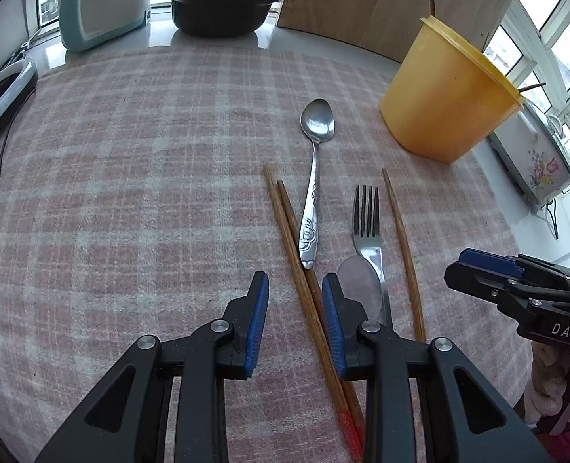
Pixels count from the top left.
estimated depth of the yellow tub at (x=447, y=95) (centimeters)	16.2
the pink checked cloth at (x=134, y=189)-to-metal fork at (x=367, y=229) depth gap (centimeters)	3.3
nearer item, the point at (x=369, y=303) vs the metal spoon at (x=315, y=166)	point at (x=369, y=303)
the single chopstick at (x=406, y=256) camera range (centimeters)	17.5
depth of the point at (x=228, y=365) (centimeters)	6.7
